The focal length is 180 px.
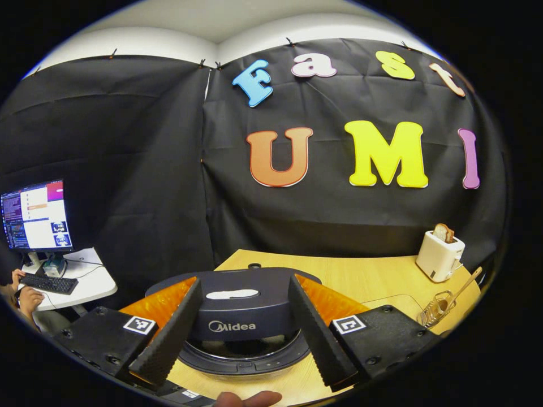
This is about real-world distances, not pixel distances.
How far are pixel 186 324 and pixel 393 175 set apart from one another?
72.3cm

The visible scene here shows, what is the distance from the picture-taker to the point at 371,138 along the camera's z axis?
0.560 meters

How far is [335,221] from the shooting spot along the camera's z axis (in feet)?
2.228

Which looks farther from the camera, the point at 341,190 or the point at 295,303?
the point at 341,190

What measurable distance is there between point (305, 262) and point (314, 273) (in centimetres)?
9.7

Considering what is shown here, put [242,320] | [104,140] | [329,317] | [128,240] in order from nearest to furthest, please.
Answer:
1. [329,317]
2. [242,320]
3. [104,140]
4. [128,240]

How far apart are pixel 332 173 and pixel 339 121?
242 mm

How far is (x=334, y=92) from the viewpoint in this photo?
0.587 m

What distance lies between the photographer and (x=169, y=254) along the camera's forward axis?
81.5 cm

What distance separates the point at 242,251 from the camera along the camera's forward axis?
84.1cm

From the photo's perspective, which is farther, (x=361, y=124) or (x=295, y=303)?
(x=361, y=124)

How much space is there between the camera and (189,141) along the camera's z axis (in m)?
0.839

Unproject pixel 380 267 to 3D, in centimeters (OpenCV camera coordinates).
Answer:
(44.3, 27.9, 57.5)

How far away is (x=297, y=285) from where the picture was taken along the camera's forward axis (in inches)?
4.99

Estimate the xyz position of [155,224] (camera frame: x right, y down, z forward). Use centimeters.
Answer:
(-57.6, 12.2, 75.8)

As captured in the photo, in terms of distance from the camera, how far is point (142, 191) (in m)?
0.699

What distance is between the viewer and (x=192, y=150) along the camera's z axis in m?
0.855

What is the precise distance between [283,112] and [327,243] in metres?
0.692

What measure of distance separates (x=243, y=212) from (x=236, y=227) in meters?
0.109

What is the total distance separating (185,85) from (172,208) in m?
0.824

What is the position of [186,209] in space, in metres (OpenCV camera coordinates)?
(-0.438, 0.035, 0.858)

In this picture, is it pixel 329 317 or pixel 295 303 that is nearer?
pixel 329 317

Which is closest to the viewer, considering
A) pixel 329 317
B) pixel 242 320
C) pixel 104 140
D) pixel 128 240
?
pixel 329 317
